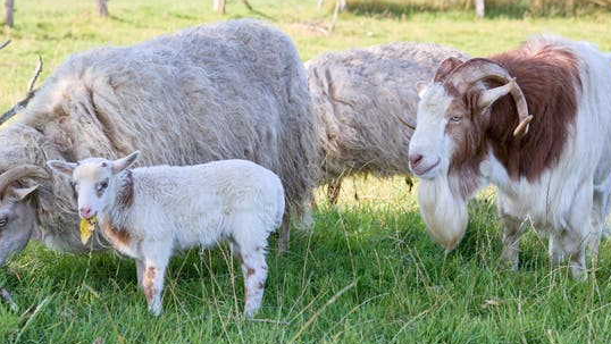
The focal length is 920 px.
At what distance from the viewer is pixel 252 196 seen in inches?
154

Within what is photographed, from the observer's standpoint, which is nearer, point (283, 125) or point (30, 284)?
point (30, 284)

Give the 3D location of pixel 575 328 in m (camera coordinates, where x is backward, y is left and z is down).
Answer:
(-3.95, -1.15, 0.67)

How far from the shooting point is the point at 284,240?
5.23 m

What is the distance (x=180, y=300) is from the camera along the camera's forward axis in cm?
417

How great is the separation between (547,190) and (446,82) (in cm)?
74

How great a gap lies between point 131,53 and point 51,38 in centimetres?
1140

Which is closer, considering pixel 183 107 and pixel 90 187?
pixel 90 187

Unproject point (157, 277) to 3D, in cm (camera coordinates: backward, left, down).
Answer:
(-388, 63, 45)

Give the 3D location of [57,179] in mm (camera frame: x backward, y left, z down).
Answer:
(-4324, 1178, 38)

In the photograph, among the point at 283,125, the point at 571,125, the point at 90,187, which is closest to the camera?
the point at 90,187

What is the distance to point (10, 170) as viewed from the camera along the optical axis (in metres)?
4.09

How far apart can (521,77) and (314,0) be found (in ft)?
72.2

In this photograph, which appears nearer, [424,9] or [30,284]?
[30,284]

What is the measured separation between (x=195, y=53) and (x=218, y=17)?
561 inches

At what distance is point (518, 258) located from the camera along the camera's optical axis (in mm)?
4865

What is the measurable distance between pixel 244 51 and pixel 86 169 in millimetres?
1996

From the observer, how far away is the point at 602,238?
5.73 meters

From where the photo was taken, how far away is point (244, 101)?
16.9 feet

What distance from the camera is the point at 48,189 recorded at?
14.2ft

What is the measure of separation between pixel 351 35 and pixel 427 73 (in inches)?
417

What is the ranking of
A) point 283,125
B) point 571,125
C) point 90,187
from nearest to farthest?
point 90,187
point 571,125
point 283,125

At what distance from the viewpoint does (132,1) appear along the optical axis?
23697mm
